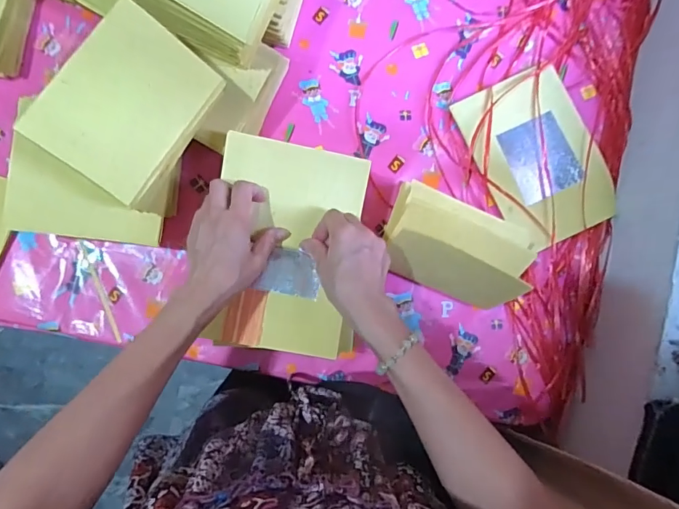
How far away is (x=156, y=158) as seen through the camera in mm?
459

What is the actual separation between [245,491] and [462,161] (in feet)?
1.593

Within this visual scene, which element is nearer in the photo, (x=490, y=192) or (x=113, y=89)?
(x=113, y=89)

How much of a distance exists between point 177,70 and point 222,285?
21.5 centimetres

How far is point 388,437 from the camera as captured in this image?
460 millimetres

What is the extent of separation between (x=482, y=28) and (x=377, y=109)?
0.632 feet

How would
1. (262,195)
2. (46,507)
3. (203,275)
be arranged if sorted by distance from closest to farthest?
(46,507), (203,275), (262,195)

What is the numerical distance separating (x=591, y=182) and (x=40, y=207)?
0.690m

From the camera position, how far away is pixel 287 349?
1.636 ft

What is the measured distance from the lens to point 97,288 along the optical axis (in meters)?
0.569

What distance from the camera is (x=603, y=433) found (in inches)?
21.87

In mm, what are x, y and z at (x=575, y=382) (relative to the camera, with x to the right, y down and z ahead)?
(321, 174, 619)

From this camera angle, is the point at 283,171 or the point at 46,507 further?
the point at 283,171

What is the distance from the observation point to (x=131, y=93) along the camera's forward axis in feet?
1.450

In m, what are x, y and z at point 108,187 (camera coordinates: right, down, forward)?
(-0.226, -0.065, 0.446)

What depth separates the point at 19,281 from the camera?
0.554 metres

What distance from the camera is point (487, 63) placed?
0.641 metres

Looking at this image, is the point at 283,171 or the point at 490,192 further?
the point at 490,192

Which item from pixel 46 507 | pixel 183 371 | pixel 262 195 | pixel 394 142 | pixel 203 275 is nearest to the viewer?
pixel 46 507

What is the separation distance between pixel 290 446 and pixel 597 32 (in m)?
0.693

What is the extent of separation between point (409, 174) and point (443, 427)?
1.180ft

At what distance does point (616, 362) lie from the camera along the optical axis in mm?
572

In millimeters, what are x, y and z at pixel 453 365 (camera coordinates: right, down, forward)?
(155, 150, 617)
